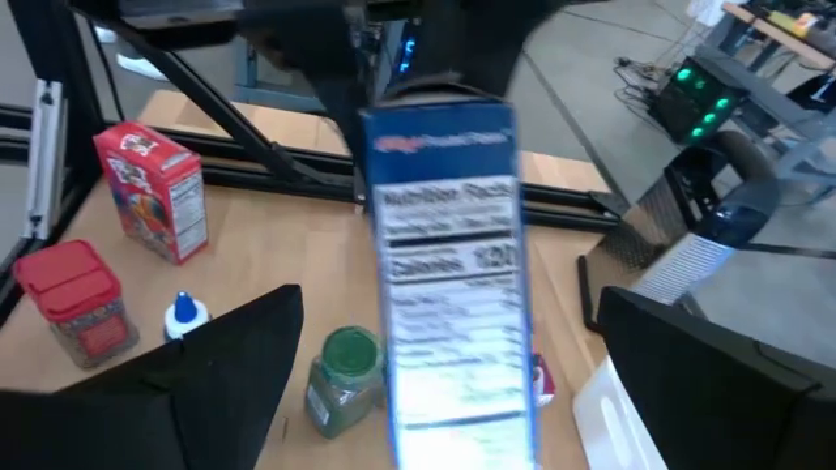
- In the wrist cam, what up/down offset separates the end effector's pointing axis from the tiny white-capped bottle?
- Down by 9.9 cm
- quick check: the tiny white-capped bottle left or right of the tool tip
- Left
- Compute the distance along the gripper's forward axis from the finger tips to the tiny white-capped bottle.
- 15.7 cm
